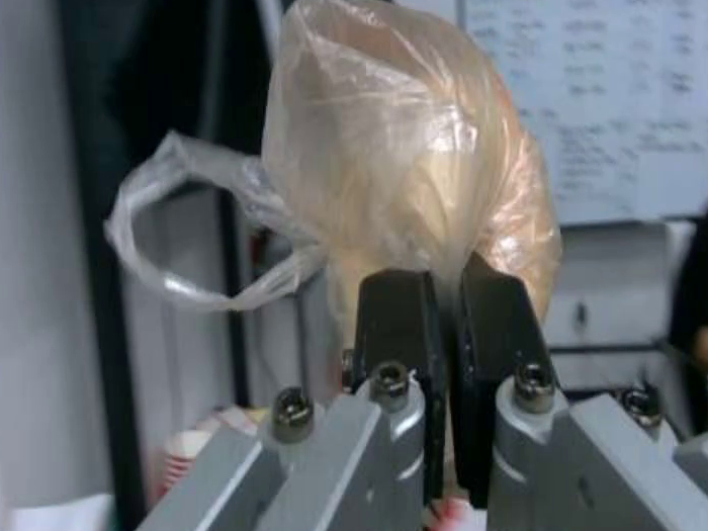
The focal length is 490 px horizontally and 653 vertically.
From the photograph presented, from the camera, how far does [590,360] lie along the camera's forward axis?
8.094ft

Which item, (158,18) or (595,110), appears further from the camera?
(595,110)

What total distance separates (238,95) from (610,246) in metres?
2.02

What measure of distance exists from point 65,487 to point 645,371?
252.7 centimetres

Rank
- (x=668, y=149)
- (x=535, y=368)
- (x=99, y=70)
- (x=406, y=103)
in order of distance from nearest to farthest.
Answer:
(x=535, y=368)
(x=406, y=103)
(x=99, y=70)
(x=668, y=149)

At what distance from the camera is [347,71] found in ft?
0.45

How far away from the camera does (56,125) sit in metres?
0.79

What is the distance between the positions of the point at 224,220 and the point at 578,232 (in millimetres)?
1806

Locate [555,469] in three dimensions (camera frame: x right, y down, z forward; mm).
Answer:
(34, 26, 82)

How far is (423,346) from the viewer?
0.326ft

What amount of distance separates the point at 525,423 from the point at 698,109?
251.9 centimetres

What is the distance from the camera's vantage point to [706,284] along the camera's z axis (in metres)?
1.34

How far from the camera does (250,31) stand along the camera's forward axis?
1.04 meters

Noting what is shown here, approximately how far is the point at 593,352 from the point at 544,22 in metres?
1.27

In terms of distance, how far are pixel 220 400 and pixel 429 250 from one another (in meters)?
1.26

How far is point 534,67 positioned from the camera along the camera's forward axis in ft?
7.01

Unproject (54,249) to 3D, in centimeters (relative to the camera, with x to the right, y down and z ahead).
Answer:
(-46.0, -2.0, 79.0)

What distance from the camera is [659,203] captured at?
7.050 ft

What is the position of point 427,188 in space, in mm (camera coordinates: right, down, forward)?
(19, -15, 122)

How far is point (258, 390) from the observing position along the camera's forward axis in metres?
1.43

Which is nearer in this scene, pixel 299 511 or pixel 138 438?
pixel 299 511

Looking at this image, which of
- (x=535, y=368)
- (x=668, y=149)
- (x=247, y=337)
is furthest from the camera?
(x=668, y=149)

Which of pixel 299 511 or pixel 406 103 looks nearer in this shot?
pixel 299 511
